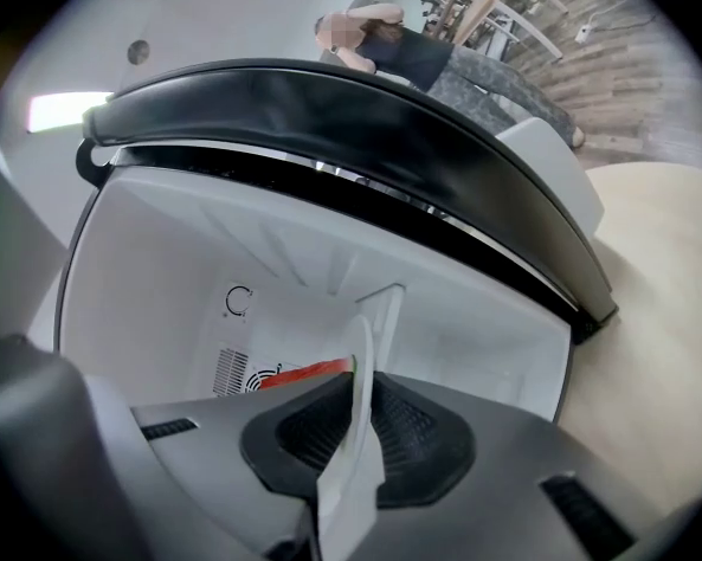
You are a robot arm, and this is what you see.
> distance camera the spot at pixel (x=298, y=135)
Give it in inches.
2.2
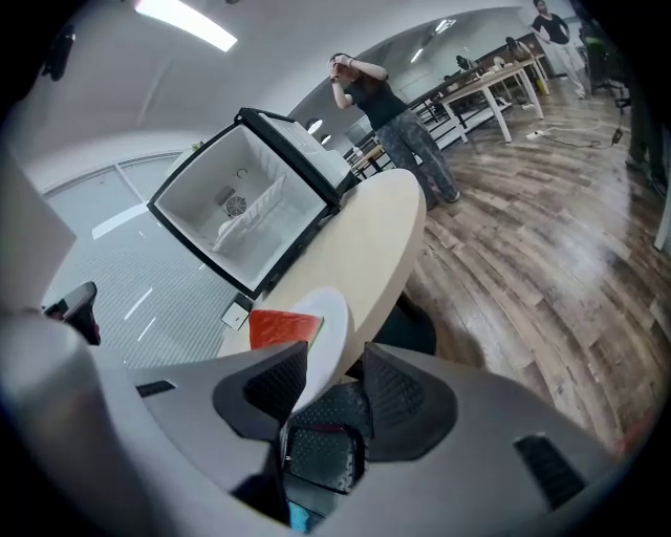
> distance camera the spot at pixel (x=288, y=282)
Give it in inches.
16.3
